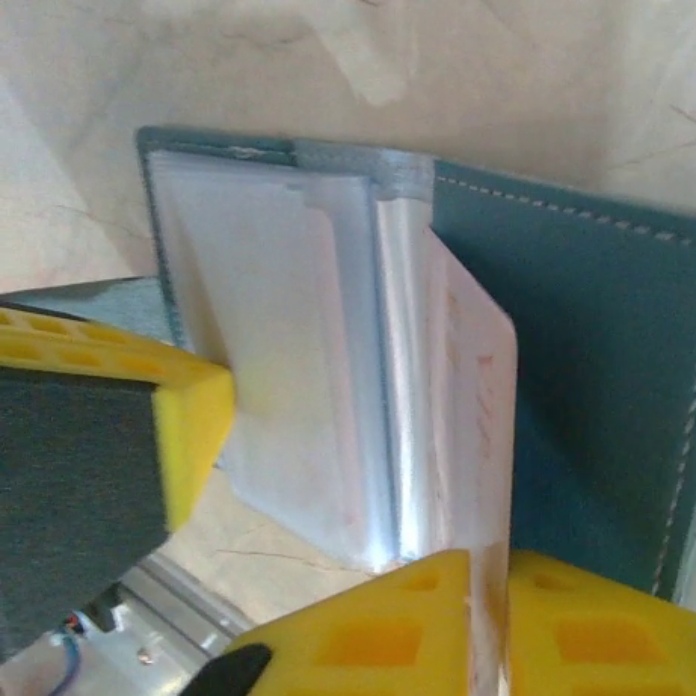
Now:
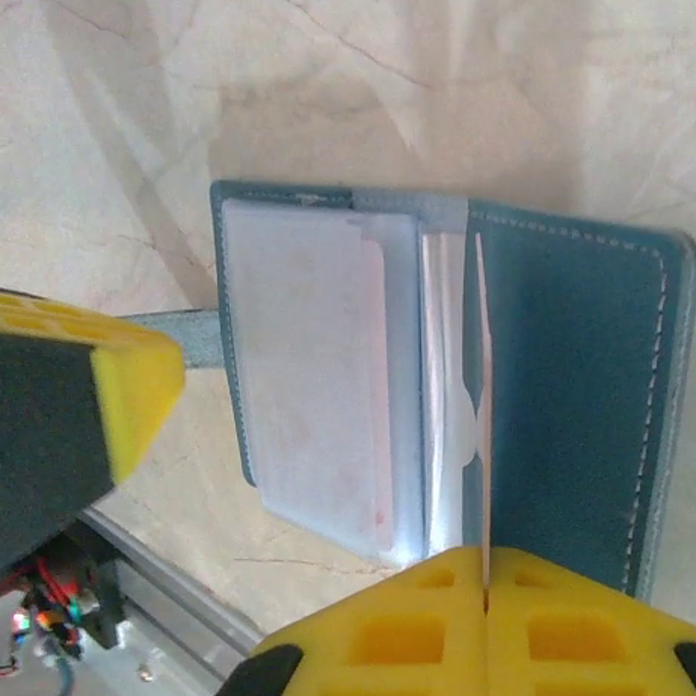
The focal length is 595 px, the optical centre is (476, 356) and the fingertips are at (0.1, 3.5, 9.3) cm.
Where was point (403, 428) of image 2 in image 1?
[368, 422]
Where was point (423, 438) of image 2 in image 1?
[389, 434]
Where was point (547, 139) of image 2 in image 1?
[521, 63]
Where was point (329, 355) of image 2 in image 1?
[283, 338]
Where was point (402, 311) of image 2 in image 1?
[358, 292]
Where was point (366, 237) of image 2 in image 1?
[310, 204]
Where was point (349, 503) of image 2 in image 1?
[318, 499]
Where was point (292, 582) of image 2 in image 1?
[276, 576]
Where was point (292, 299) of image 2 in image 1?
[237, 273]
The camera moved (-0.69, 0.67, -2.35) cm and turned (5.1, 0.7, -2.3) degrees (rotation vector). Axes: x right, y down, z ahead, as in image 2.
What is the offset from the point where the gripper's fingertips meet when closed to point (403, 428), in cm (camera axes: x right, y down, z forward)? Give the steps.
Same point in image 1: (368, 422)
Lens distortion: small
With the camera's turn undone = (368, 422) rotated by (-5.1, -0.7, 2.3) degrees = (355, 472)
Disparity in x = 355 - 403 = -48 px
Pixels from centre = 355 - 476 = -121 px
Depth = (focal length × move right - pixels from centre × move ahead) / disparity = (595 × (-0.69) - (-121) × (-2.35)) / (-48) = (-410.55 - 284.35) / (-48) = -694.9 / (-48) = 14.5 cm
Right of the camera = (x - centre x) × depth / focal length = (403 - 476) × 14.5 / 595 = -1.8 cm
Down from the camera = (y - centre y) × depth / focal length = (428 - 356) × 14.5 / 595 = 1.8 cm
From the fingertips = (right, down, depth) - fingertips = (-1.8, 1.8, 14.5) - (0.1, 3.5, 9.3) = (-1.9, -1.7, 5.2) cm
Between the fingers? no
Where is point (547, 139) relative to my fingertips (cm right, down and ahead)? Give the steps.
Same point in image 1: (521, 63)
Lens distortion: small
With the camera's turn undone = (521, 63) rotated by (-5.1, -0.7, 2.3) degrees = (522, 128)
Disparity in x = 522 - 547 = -25 px
Pixels from centre = 522 - 476 = 46 px
Depth = (focal length × move right - pixels from centre × move ahead) / disparity = (595 × (-0.69) - 46 × (-2.35)) / (-25) = (-410.55 - (-108.1)) / (-25) = -302.45 / (-25) = 12.1 cm
Right of the camera = (x - centre x) × depth / focal length = (547 - 476) × 12.1 / 595 = 1.4 cm
Down from the camera = (y - centre y) × depth / focal length = (139 - 356) × 12.1 / 595 = -4.4 cm
From the fingertips = (right, down, depth) - fingertips = (1.4, -4.4, 12.1) - (0.1, 3.5, 9.3) = (1.3, -7.9, 2.8) cm
Between the fingers? no
